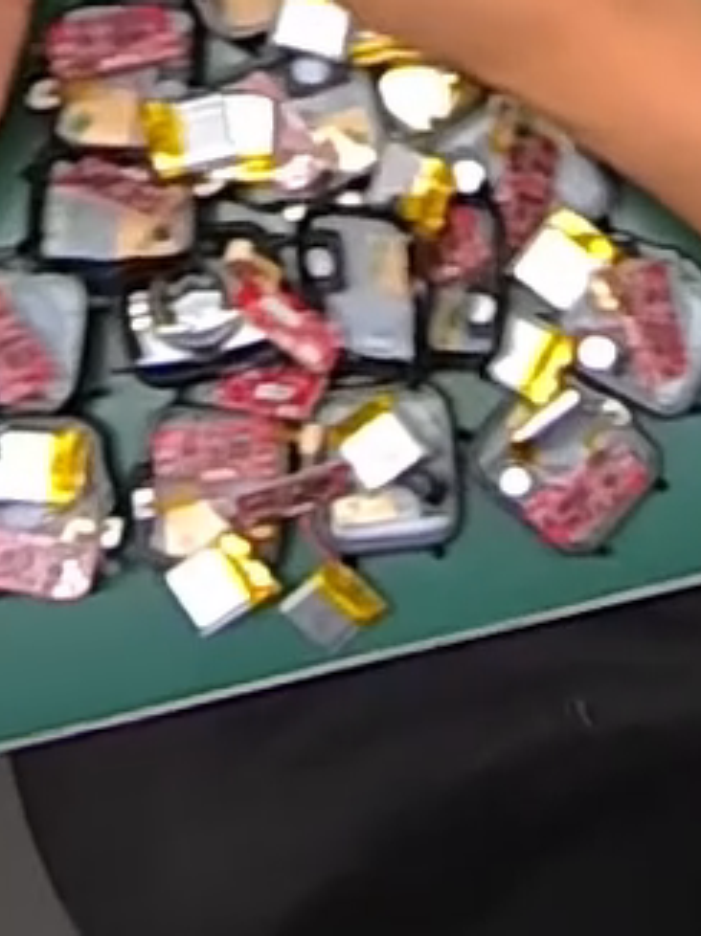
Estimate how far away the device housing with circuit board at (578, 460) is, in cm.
43.3
